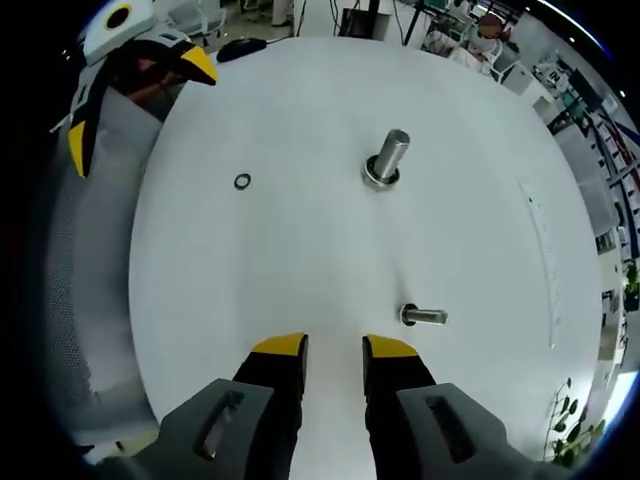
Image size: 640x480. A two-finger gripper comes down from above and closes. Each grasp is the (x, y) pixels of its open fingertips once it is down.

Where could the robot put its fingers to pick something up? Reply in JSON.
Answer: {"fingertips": [[357, 165], [410, 148]]}

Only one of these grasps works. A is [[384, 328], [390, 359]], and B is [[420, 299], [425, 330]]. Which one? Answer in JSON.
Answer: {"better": "B", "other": "misses"}

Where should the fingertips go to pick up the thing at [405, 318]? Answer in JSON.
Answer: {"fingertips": [[406, 301], [436, 328]]}

